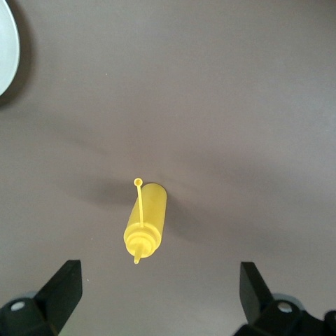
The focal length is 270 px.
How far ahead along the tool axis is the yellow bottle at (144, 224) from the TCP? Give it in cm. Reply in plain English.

The forward distance from the fingertips along the tool axis to the yellow bottle at (144, 224) is 17.2 centimetres.

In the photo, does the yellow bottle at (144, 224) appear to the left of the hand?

yes

